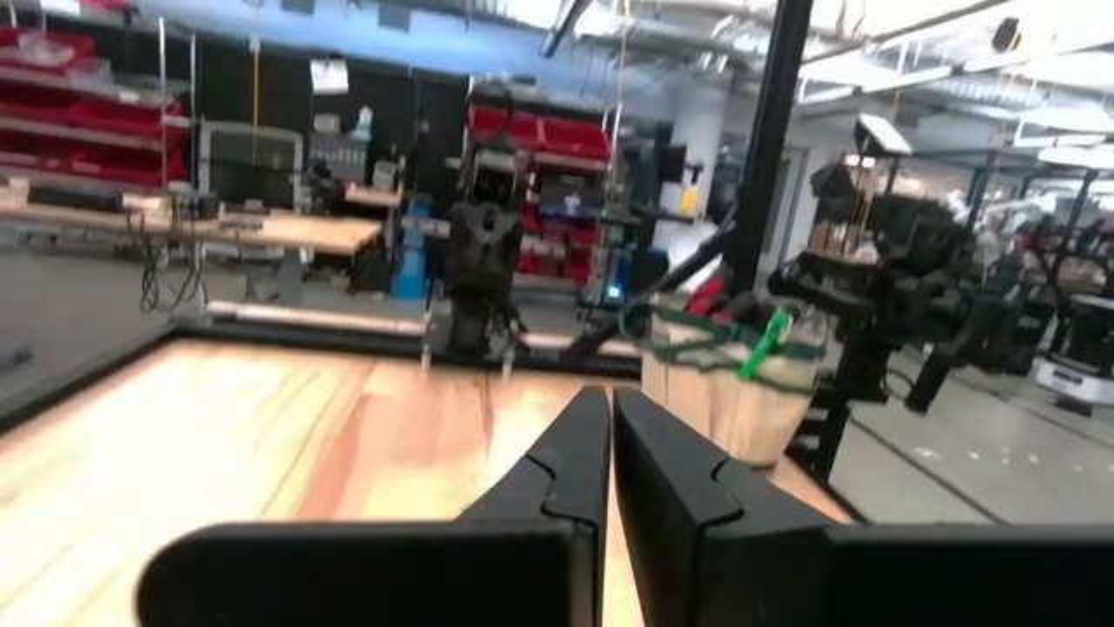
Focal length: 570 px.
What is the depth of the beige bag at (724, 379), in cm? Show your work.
Actual size ~ 18.3 cm
Edge pixels: (642, 364), (812, 395)
Size in pixels = sqrt((812 - 642)**2 + (395 - 364)**2) = 173 px
Depth = focal length * actual size / size in pixels = 570 * 18.3 / 173 = 60.3 cm
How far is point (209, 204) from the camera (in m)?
2.017
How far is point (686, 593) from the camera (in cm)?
6.3
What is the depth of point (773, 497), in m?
0.064
